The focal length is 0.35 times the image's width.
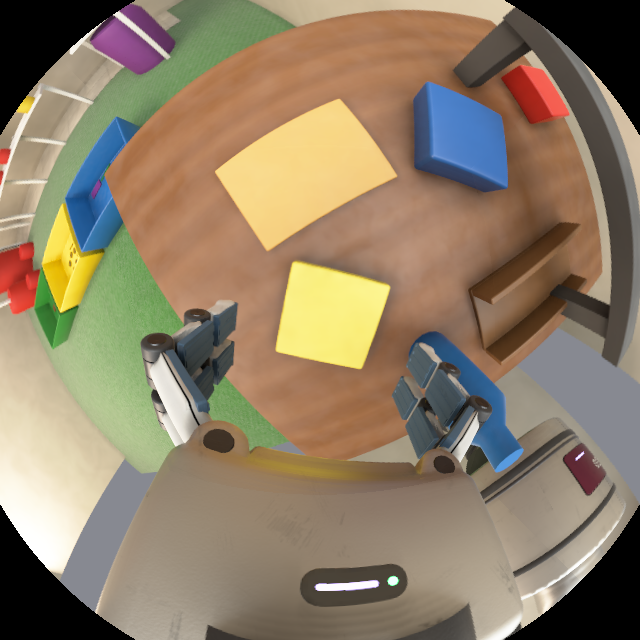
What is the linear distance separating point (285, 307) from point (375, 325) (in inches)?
3.32

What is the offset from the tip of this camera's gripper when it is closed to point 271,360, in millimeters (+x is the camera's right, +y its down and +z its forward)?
(-54, 20, 87)

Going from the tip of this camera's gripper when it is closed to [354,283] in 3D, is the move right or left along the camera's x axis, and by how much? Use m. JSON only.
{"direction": "right", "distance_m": 0.028}

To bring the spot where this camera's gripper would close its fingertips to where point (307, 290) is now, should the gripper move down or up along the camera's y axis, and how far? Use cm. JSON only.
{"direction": "up", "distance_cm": 4.9}

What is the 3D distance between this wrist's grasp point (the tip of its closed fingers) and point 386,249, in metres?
0.116

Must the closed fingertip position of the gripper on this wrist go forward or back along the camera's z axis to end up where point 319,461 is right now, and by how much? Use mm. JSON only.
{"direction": "back", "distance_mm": 98}

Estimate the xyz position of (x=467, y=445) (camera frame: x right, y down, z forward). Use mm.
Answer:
(58, 49, 64)

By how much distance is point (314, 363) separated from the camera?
23.5 centimetres

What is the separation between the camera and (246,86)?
0.418 ft

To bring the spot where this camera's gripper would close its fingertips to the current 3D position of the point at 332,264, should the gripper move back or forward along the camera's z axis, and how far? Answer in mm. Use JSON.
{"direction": "forward", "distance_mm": 51}

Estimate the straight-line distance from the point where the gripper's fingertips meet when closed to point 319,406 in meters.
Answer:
0.137

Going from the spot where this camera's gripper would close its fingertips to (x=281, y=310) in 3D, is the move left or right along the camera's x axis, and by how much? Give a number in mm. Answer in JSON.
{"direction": "left", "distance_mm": 39}

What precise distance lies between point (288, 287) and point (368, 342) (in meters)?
0.091

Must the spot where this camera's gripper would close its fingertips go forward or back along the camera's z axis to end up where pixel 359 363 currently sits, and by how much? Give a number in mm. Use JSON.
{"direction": "forward", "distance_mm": 71}

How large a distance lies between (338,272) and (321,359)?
8.6 cm

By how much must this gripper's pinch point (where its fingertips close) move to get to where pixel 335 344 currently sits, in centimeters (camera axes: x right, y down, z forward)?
(1.3, 0.0, 6.3)

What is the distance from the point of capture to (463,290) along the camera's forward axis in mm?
204

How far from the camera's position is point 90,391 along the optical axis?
4.429ft

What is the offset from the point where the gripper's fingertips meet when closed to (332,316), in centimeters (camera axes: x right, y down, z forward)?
(1.0, -2.7, 5.3)

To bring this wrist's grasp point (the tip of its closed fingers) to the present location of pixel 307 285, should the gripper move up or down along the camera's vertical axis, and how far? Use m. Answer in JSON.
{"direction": "up", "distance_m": 0.053}
